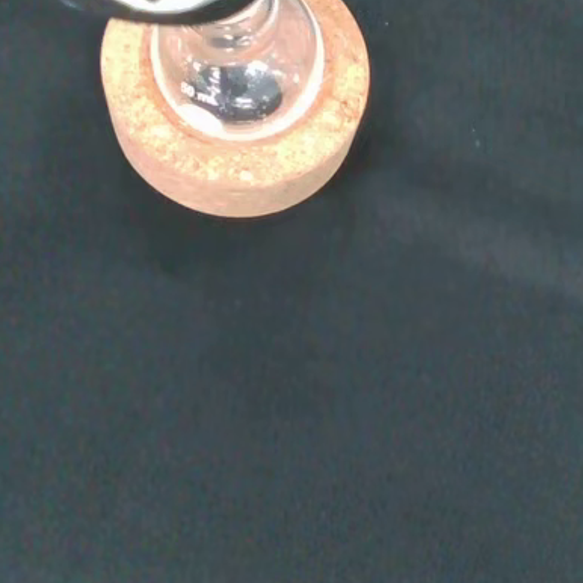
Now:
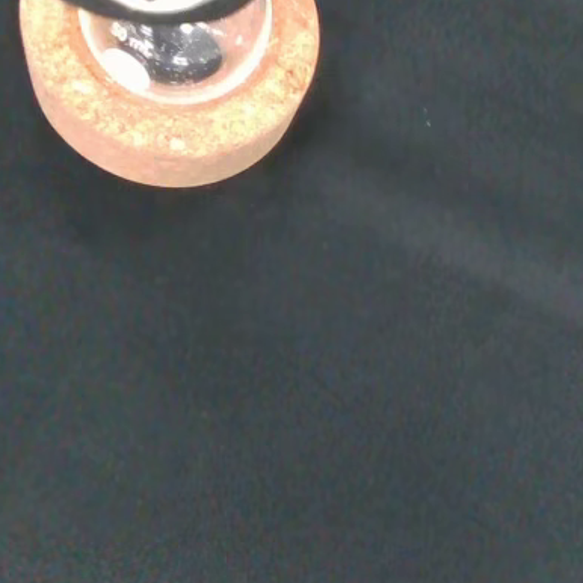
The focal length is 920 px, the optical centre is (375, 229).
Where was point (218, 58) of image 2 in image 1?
[279, 96]
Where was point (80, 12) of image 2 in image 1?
[152, 64]
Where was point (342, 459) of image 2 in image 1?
[416, 461]
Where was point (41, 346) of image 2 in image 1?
[136, 369]
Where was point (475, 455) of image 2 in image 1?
[542, 452]
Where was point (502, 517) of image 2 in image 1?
[572, 510]
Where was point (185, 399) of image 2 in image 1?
[267, 411]
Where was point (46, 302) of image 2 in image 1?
[137, 329]
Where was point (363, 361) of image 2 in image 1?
[429, 368]
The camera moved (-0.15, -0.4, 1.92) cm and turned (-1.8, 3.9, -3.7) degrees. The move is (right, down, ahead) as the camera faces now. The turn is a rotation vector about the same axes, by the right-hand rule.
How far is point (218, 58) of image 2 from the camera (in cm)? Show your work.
In image 1: (279, 96)
Lens distortion: small
With the camera's turn undone = (279, 96) rotated by (1.8, -3.9, 3.7) degrees = (224, 57)
Shift in x = 224 − 218 = 6 px, too small to triangulate
Depth ≈ 24.6 cm
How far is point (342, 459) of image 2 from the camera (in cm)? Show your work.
In image 1: (416, 461)
Lens distortion: small
With the camera's turn undone = (416, 461) rotated by (1.8, -3.9, 3.7) degrees = (339, 431)
Shift in y = 431 − 459 = -28 px
Pixels from centre = 431 − 229 = 202 px
Depth = (focal length × move down − pixels from centre × move ahead) / shift = (920 × (-0.4) − 202 × 1.92) / (-28) = (-368 − 387.84) / (-28) = -755.84 / (-28) = 27.0 cm
